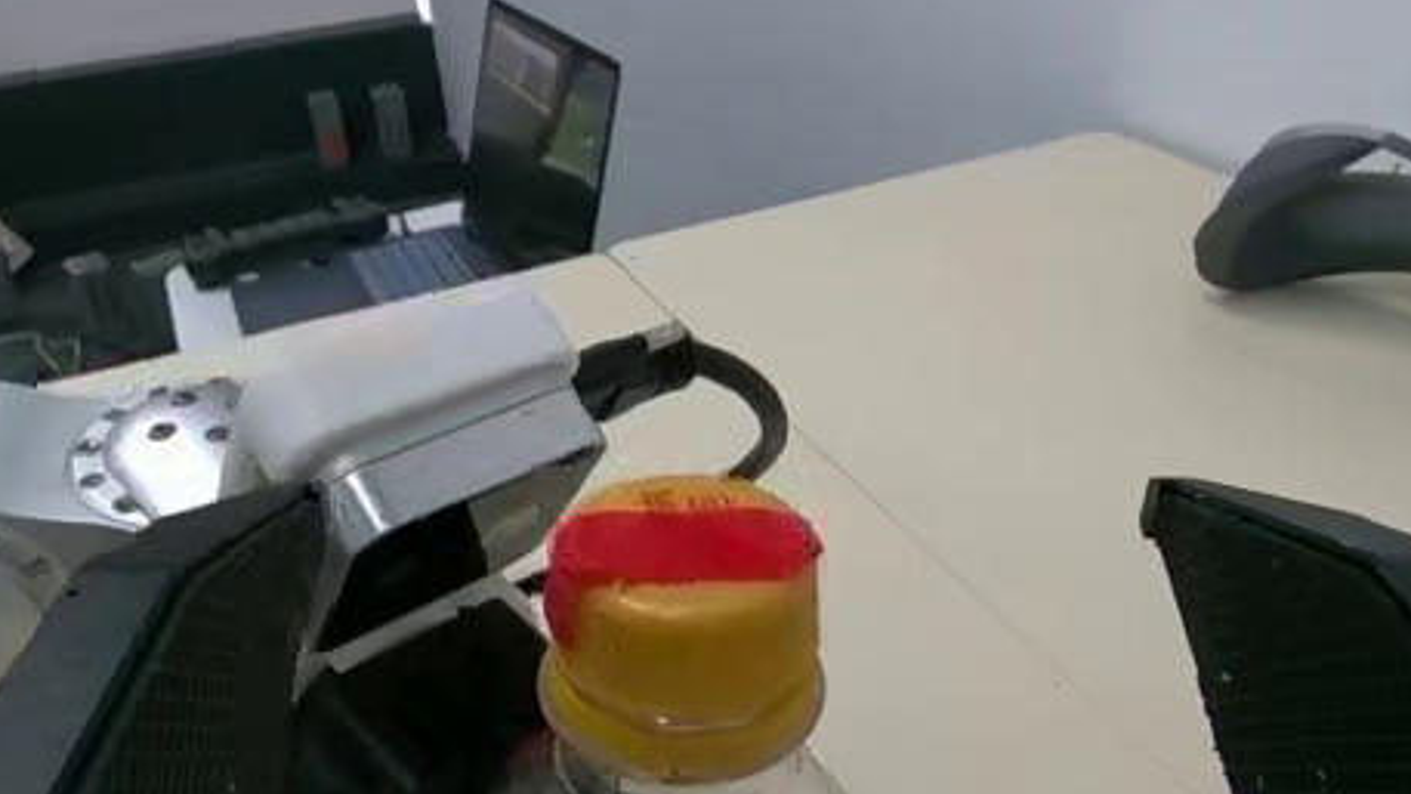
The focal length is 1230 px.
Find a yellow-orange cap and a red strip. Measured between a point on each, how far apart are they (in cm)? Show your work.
Yellow-orange cap: pixel (680, 675), depth ~ 11.4 cm
Red strip: pixel (619, 545), depth ~ 12.0 cm
Difference in the image plane ~ 1.3 cm
Depth difference = 12.0 - 11.4 = 0.6 cm
Distance = sqrt(difference in the image plane**2 + depth difference**2) = sqrt(1.3**2 + 0.6**2) = 1.4 cm
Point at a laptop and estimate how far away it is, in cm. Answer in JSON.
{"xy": [544, 109], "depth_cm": 91.2}
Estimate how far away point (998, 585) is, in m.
0.437
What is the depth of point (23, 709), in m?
0.066
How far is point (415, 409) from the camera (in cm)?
15.7
